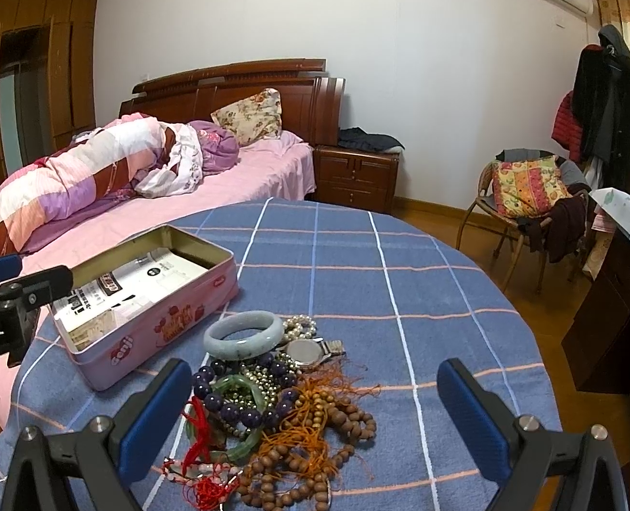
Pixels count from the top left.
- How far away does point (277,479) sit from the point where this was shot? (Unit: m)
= 0.148
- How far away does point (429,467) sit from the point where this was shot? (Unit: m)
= 0.153
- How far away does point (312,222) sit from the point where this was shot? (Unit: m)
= 0.470
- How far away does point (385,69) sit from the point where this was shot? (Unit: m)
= 1.732
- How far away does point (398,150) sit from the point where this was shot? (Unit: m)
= 1.788
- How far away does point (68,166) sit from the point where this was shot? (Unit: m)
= 0.743
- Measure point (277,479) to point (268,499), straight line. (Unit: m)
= 0.017
